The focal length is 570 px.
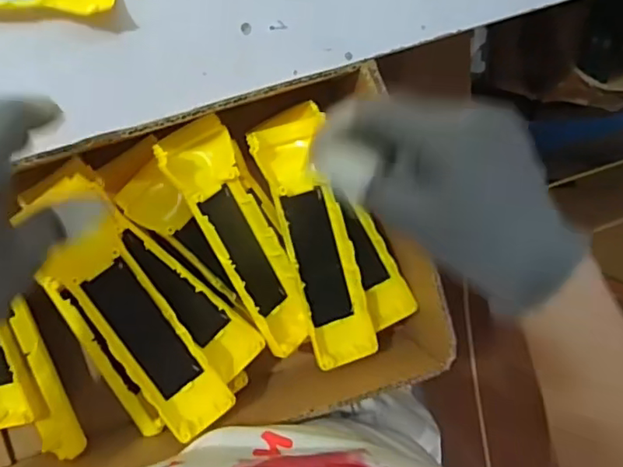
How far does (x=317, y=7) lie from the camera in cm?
36.4

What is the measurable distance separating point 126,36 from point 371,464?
28.3cm

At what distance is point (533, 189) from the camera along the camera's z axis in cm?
28.2

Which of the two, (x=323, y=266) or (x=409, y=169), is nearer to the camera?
(x=409, y=169)

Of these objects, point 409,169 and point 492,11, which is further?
point 492,11

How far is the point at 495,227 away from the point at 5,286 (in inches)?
8.73

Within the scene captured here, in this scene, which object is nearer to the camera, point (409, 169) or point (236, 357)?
point (409, 169)

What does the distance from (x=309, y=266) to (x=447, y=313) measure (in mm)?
93

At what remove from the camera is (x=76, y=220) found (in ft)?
0.896

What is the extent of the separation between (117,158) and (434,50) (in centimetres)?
43.5

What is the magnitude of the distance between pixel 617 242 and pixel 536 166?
1.164 feet

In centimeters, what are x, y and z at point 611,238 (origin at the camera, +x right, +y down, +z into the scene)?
(29.2, 0.1, 59.3)

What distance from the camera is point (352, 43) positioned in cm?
37.1

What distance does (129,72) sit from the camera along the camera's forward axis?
0.351 metres

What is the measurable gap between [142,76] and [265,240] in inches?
5.37

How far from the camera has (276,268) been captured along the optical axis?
0.401 meters

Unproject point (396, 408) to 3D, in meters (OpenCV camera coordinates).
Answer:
(0.063, 0.133, 0.464)

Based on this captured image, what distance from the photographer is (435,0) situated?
37.8 cm

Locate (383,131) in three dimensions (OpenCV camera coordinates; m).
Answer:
(0.033, -0.049, 0.272)

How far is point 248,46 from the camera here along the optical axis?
362 mm

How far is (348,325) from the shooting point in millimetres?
403
